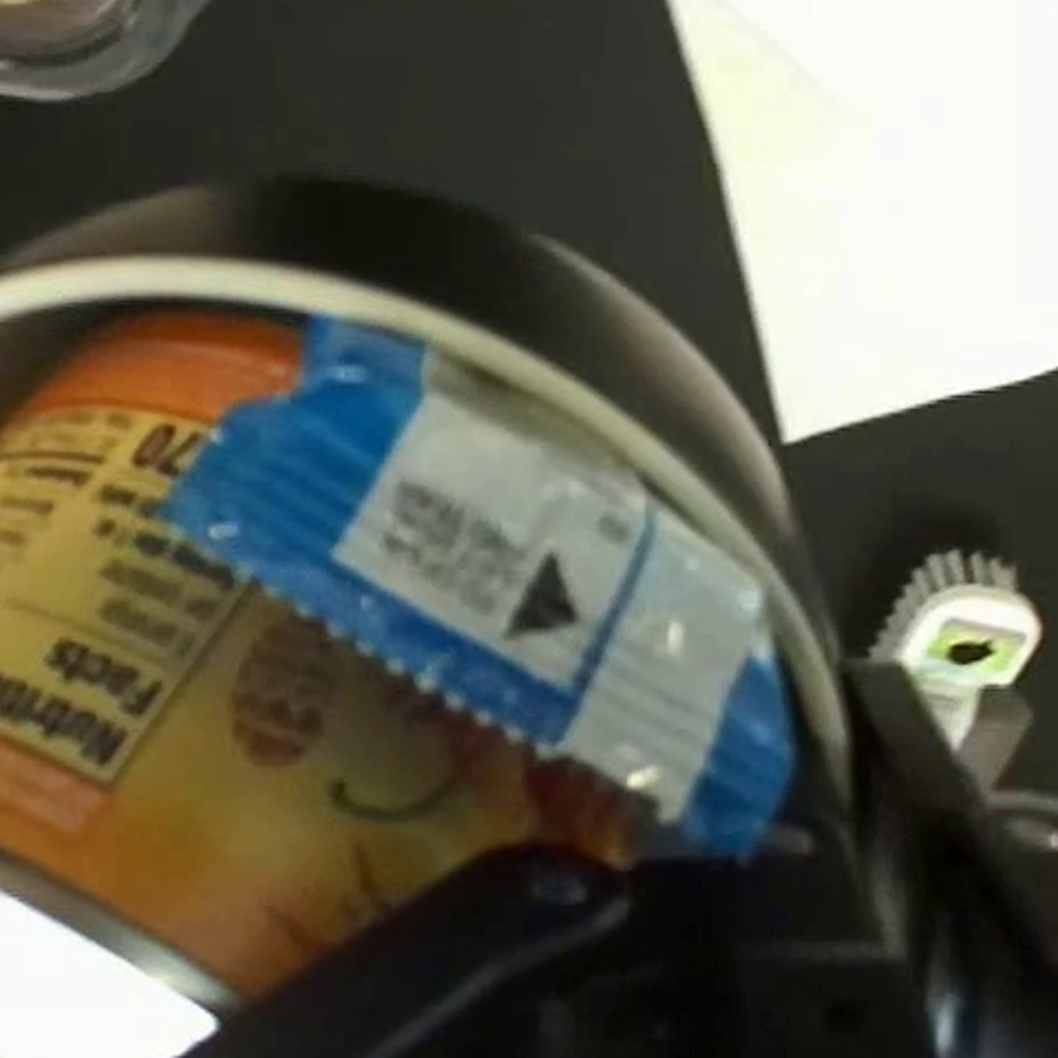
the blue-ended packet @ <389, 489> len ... 2.1 inches
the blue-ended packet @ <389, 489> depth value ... 5.1 inches
